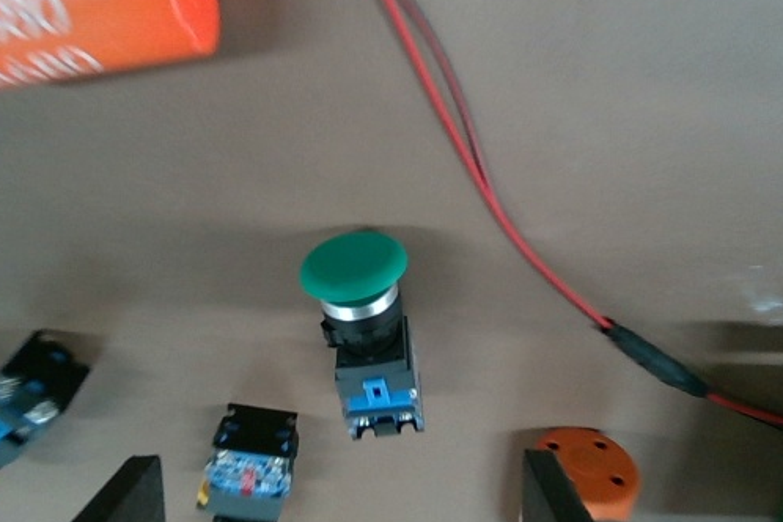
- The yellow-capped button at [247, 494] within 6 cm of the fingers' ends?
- Nope.
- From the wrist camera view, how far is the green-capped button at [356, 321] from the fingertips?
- 6.1 cm.
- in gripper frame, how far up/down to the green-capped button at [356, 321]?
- Up: 2.7 cm.
